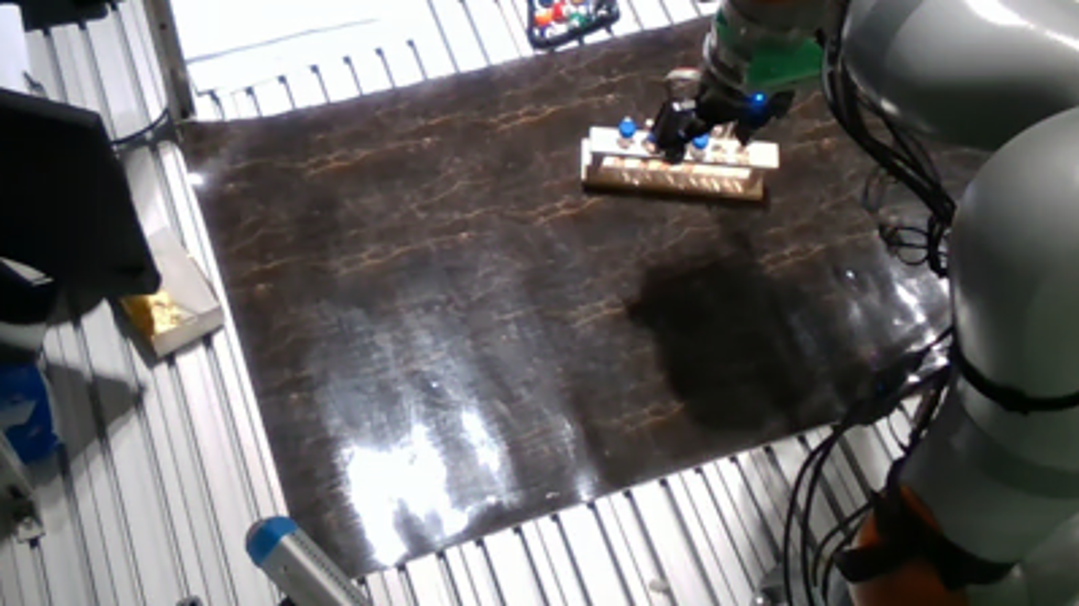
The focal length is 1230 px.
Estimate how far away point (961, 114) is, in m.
0.843
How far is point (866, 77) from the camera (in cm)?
89.2
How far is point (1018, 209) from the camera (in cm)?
71.6
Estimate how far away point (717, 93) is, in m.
1.207
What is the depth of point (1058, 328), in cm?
73.3
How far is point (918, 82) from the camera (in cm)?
84.4
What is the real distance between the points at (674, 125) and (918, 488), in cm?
46.8
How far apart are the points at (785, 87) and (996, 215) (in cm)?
56.2
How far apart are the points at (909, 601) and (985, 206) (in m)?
0.357
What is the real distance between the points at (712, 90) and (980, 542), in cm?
51.4
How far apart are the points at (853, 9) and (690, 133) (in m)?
0.384
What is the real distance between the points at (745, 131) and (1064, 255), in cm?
66.2
